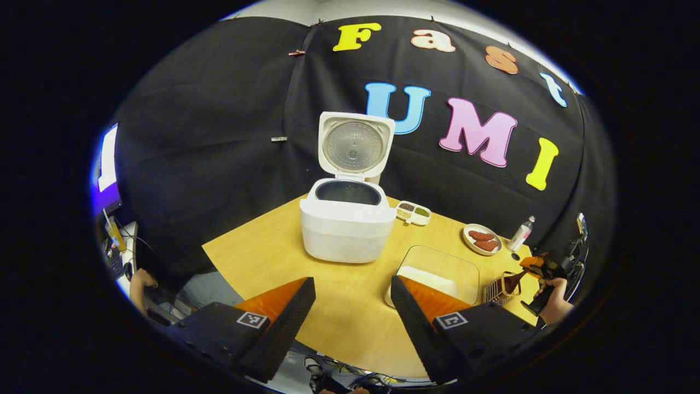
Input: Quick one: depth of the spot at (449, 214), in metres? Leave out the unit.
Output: 0.781
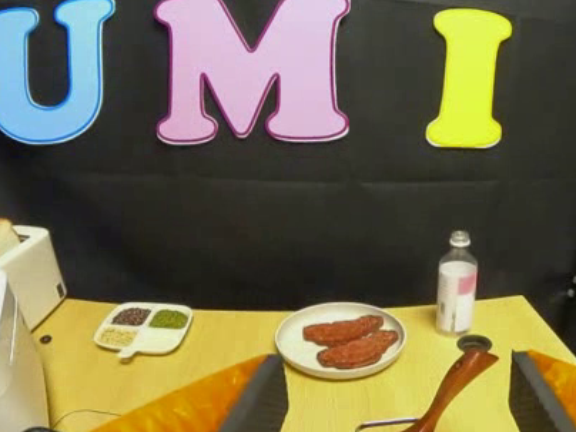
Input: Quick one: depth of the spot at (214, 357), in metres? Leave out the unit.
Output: 0.683
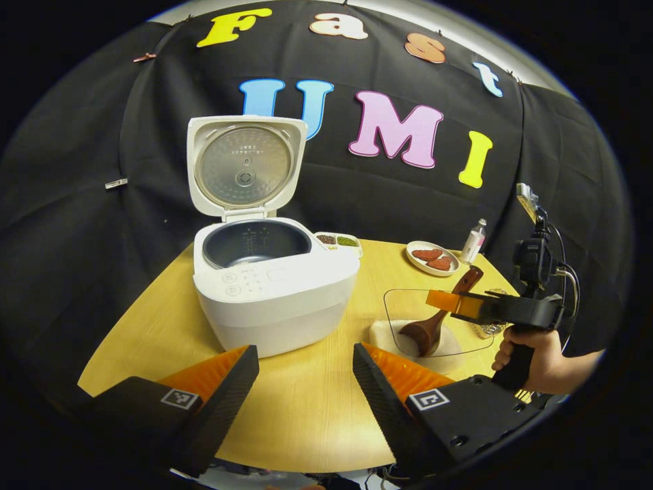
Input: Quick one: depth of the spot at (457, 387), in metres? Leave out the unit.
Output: 0.066
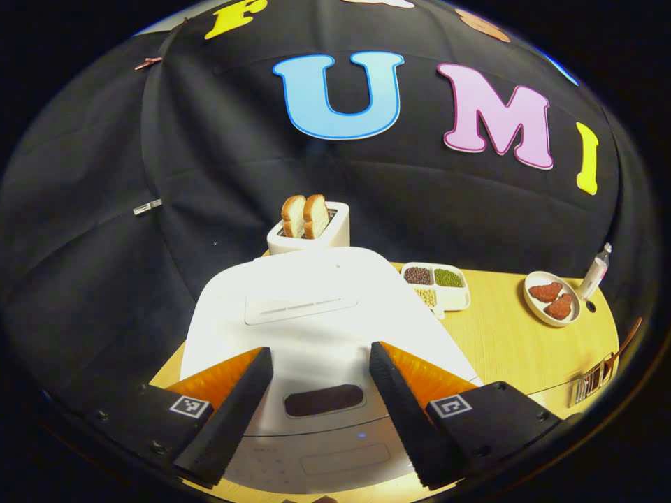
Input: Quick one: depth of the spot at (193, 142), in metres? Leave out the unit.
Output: 0.495
